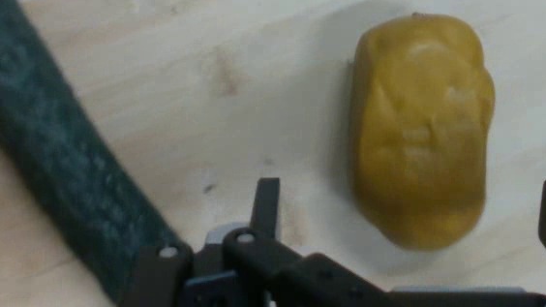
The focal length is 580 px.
How far does the cucumber @ 68,169 lie from the point of view of this shot? (Unit: centimeters)
Answer: 22.7 cm.
The potato @ 421,128: how wide? (Unit: centimeters)
Answer: 5.2 cm.
Tell me the distance between the camera and the potato @ 421,128. (Unit: centimeters)
Answer: 21.9 cm.
